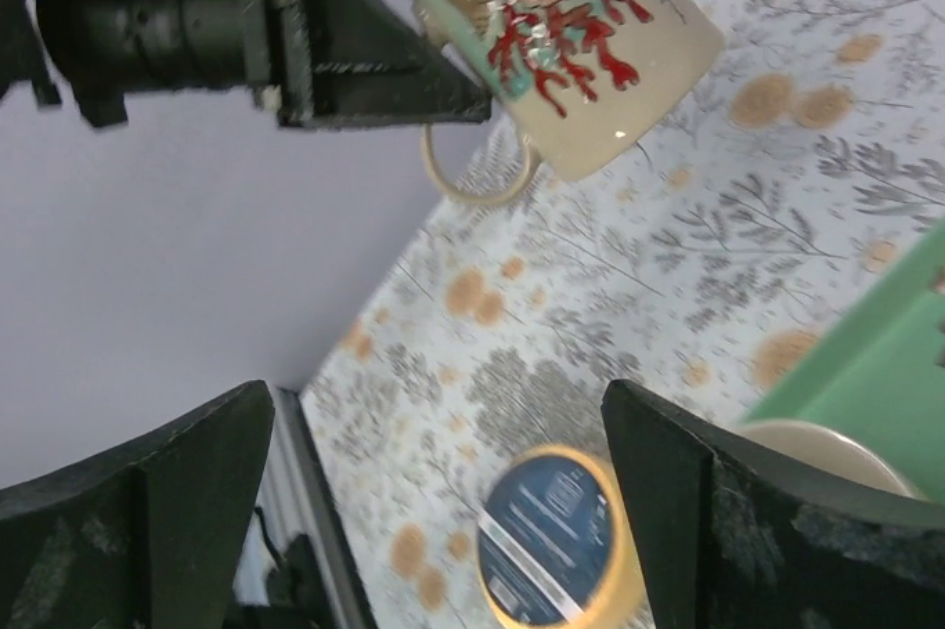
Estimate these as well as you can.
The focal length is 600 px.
Would tapping the tray seen at (905, 382) from the right move it closer to the middle of the image?

Yes.

If this photo were flipped top to bottom, which half would the part of the tray seen at (905, 382) appear in, right or left?

Right.

